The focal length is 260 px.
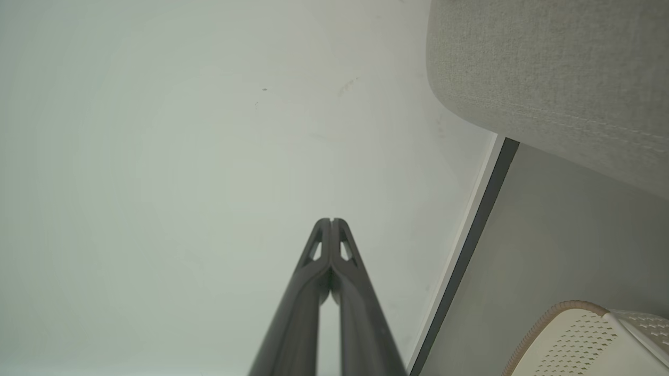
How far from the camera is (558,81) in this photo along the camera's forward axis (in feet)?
0.596

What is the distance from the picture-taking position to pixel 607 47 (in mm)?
140

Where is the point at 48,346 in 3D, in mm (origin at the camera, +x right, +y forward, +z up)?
(-869, 733, -482)

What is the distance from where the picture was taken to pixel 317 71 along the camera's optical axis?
49.7 cm

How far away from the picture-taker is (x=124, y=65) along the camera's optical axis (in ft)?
1.520

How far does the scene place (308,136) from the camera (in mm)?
553

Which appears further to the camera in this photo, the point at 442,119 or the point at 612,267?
the point at 442,119

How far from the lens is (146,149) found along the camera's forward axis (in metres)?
0.536

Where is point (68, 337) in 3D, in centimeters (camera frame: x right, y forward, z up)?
(-78.2, 72.2, -44.2)

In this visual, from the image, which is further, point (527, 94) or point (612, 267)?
point (612, 267)

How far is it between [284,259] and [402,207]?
0.338m

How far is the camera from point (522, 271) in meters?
0.573

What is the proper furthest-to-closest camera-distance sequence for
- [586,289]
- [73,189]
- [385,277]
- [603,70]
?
[385,277]
[73,189]
[586,289]
[603,70]

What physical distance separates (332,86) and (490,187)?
1.449 ft

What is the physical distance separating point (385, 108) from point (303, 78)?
17.4cm

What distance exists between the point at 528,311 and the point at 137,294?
96.2 centimetres

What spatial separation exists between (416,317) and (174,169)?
0.806m

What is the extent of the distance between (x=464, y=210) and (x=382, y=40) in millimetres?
443

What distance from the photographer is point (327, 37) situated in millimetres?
472

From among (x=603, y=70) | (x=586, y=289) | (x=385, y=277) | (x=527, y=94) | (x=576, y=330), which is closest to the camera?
(x=603, y=70)

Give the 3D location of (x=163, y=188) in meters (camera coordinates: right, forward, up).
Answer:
(-0.383, 0.578, -0.002)

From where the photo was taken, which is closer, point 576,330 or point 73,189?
point 576,330

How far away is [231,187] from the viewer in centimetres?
59.6
